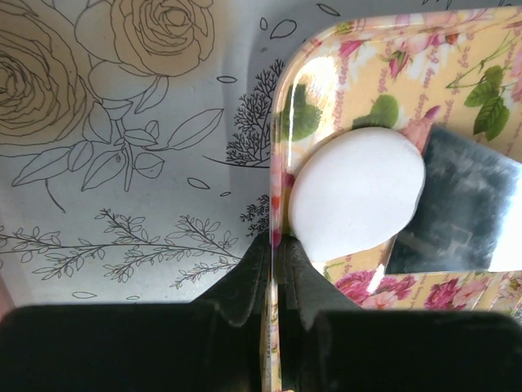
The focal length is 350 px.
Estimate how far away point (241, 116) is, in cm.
11.4
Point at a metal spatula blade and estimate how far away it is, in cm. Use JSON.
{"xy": [503, 220], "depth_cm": 16.2}
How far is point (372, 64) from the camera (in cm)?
11.6
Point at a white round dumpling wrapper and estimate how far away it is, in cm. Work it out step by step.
Pixel: (356, 189)
Edges: (290, 224), (422, 158)
Apparent size = sqrt((422 - 290)^2 + (224 - 158)^2) = 148 px
Actual size ≈ 6.0 cm
Distance from the camera = focal length * actual size / apparent size = 350 * 6.0 / 148 = 14.2 cm
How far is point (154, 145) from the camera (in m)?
0.109
